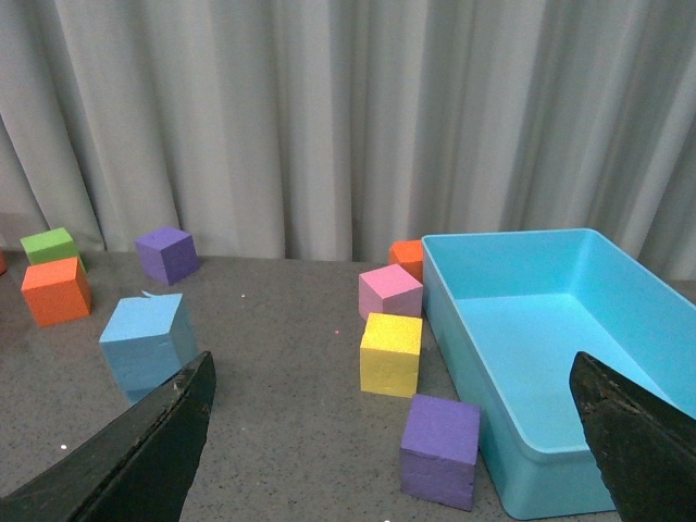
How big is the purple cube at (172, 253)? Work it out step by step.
Actual span ~ 8.2 cm
Edge pixels: (141, 264), (194, 246)
Apparent span = sqrt((194 - 141)**2 + (264 - 246)**2) = 56 px
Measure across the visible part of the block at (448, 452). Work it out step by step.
Actual span ~ 5.8 cm
Edge pixels: (400, 449), (477, 455)
Apparent span = sqrt((477 - 400)**2 + (455 - 449)**2) = 77 px
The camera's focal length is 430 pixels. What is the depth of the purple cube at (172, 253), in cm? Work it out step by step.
Depth = focal length * actual span / apparent span = 430 * 8.2 / 56 = 63.0 cm
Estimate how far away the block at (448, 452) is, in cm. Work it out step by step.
Depth = focal length * actual span / apparent span = 430 * 5.8 / 77 = 32.4 cm
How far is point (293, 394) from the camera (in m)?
0.46
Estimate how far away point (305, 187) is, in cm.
66.9
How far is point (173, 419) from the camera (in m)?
0.08
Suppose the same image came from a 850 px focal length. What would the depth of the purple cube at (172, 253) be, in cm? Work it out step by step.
Depth = focal length * actual span / apparent span = 850 * 8.2 / 56 = 124.5 cm
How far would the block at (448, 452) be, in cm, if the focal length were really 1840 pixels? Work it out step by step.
Depth = focal length * actual span / apparent span = 1840 * 5.8 / 77 = 138.6 cm
